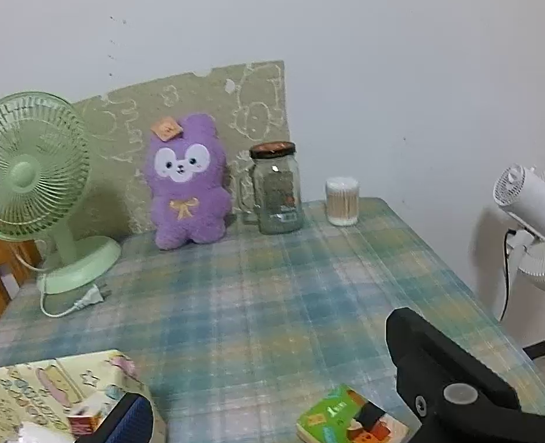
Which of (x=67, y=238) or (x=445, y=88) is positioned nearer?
(x=67, y=238)

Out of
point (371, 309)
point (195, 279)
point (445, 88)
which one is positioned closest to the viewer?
point (371, 309)

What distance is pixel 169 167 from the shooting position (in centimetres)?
56.9

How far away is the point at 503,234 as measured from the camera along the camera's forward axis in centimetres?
79.0

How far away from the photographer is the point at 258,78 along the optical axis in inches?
23.98

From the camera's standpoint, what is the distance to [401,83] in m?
0.64

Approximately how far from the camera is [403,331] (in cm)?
9.4

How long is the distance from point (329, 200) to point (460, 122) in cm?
36.4

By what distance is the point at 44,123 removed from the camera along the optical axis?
0.41 m

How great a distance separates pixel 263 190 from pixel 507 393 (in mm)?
519

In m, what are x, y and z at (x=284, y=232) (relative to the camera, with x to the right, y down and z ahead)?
(0.020, 0.019, 0.592)

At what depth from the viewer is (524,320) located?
95.2 cm

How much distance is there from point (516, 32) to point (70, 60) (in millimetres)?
912

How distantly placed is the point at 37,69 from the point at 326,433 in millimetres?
735

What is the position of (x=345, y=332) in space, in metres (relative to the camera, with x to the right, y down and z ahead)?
(0.076, 0.115, 0.356)

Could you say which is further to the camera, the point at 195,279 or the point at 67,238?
the point at 67,238

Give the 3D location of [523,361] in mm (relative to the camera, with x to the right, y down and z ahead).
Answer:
(252, 128, 274)

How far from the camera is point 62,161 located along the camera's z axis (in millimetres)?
443

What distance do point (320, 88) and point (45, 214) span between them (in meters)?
0.50

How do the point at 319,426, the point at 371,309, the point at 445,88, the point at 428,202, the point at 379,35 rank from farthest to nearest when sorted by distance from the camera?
the point at 428,202, the point at 445,88, the point at 379,35, the point at 371,309, the point at 319,426

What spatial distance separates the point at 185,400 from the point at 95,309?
0.786 ft

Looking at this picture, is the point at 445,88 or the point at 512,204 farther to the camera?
the point at 445,88

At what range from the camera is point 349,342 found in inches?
13.47
